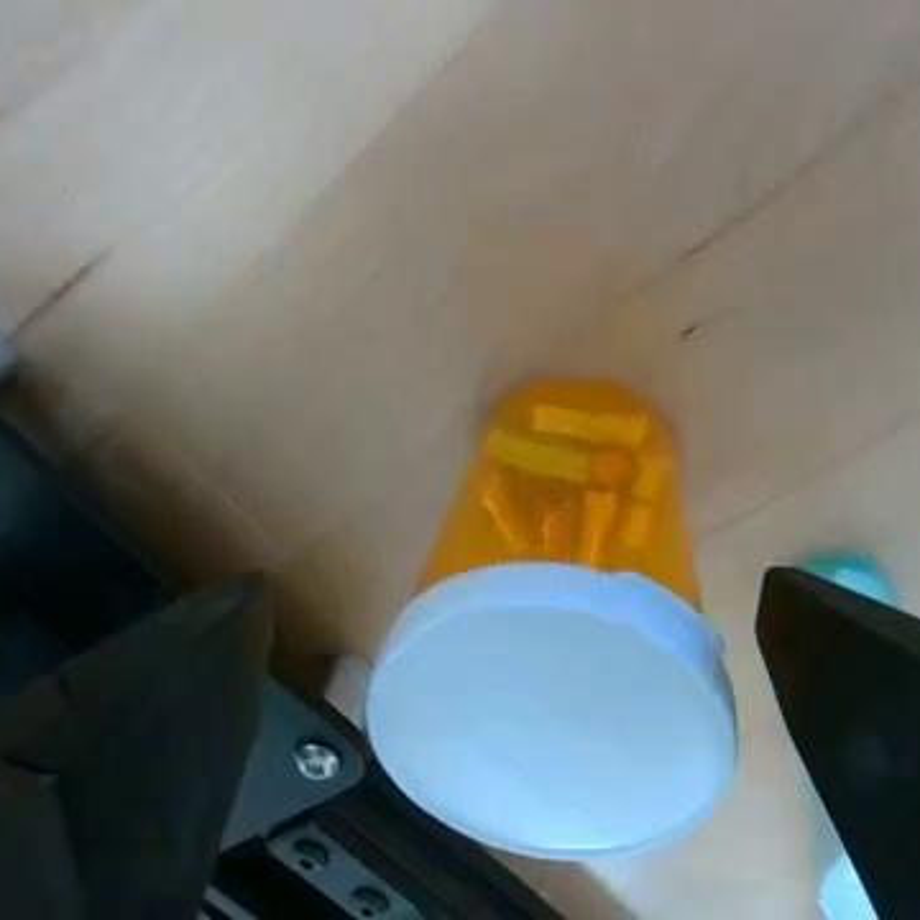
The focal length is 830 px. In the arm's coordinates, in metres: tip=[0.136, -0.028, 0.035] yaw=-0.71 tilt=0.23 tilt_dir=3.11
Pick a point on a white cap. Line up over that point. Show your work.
White cap: pixel (548, 706)
Going straight down, the gripper lands at: (510, 613)
Gap right in the picture ≈ 0.006 m
Gap up in the picture ≈ -0.005 m
Picture right, in the arm's axes = (cos(yaw), sin(yaw)) = (cos(-0.71), sin(-0.71)) = (0.758, -0.652)
Picture up, in the arm's axes = (-sin(yaw), cos(yaw)) = (0.652, 0.758)
Move = gap right · picture right + gap up · picture up = 0.006 · (0.758, -0.652) + (-0.005) · (0.652, 0.758) = (0.001, -0.008) m
Goal = tip + move = (0.136, -0.028) + (0.001, -0.008) = (0.137, -0.036) m
Length of the move = √(0.001² + (-0.008)²) = 0.008 m
Already lined up (within 0.02 m)? 0.008 < 0.02, so yes
